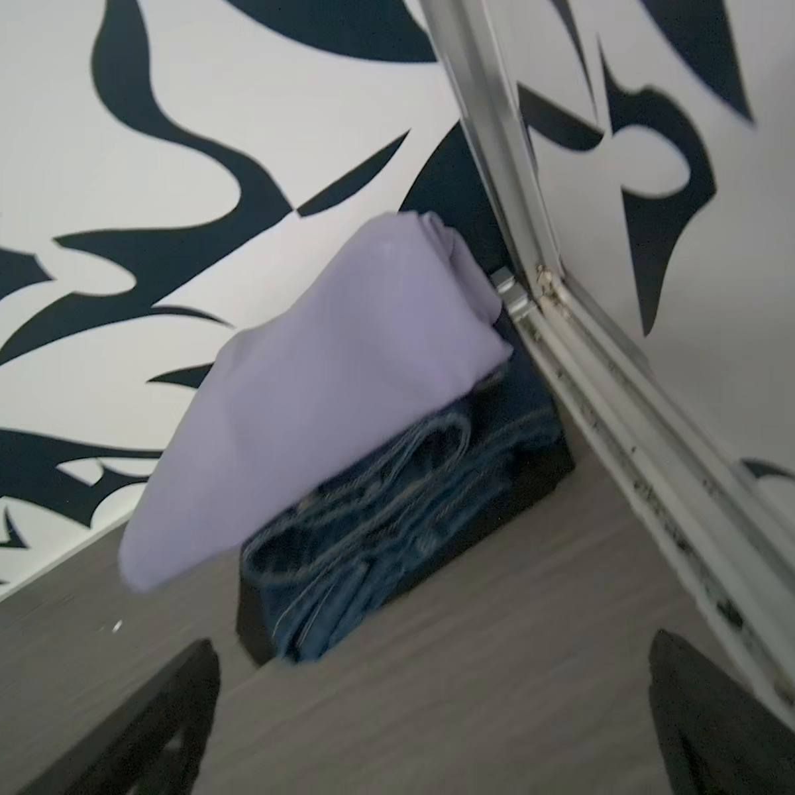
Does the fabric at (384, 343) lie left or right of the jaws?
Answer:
I'm going with left.
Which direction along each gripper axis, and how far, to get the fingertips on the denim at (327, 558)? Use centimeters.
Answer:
Go 5.6 cm left, 8.5 cm down and 11.1 cm forward.
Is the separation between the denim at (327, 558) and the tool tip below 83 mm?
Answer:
No.
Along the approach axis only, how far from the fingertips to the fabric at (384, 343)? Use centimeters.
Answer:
16.8 cm along the approach axis.
